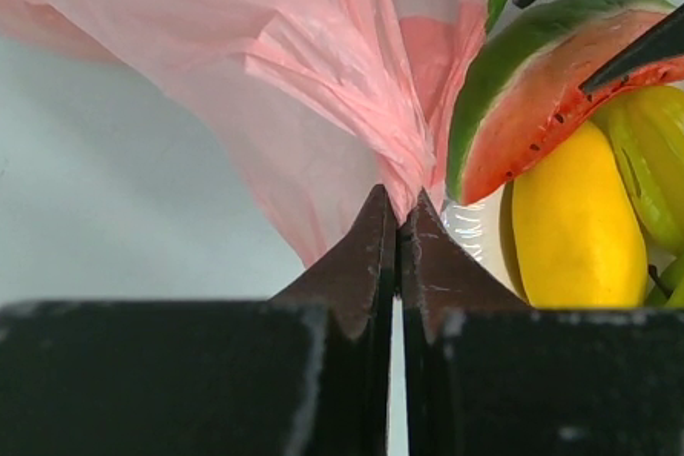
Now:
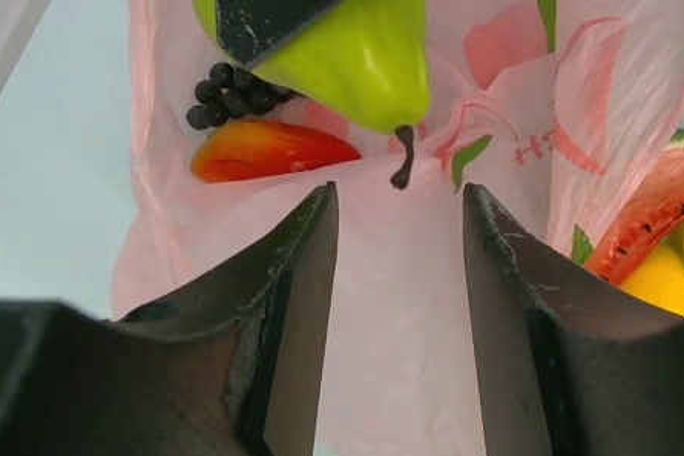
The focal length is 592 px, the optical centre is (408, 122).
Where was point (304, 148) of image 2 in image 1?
out of view
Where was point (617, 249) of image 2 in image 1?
[556, 114]
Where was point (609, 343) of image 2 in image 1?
on the gripper
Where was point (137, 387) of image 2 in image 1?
on the gripper
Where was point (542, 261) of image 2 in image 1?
on the gripper
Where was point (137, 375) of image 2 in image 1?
on the gripper
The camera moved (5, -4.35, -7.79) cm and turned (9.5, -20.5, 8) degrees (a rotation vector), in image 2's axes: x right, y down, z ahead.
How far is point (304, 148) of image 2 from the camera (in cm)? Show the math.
Same point in image 1: out of view, so can't triangulate
Estimated depth ≈ 37.6 cm
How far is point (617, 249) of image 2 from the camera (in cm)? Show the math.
Same point in image 1: (556, 114)
Lens distortion: small
Without the rotation = (556, 114) rotated by (-9.5, 20.5, -8) degrees = (822, 180)
Shift in x = 822 - 617 = 205 px
Pixels from centre = 822 - 408 = 414 px
Depth = (focal length · move right - pixels from centre · move ahead) / shift = (592 · 5 - 414 · (-7.79)) / 205 = (2960 - (-3225.06)) / 205 = 6185.06 / 205 = 30.2 cm
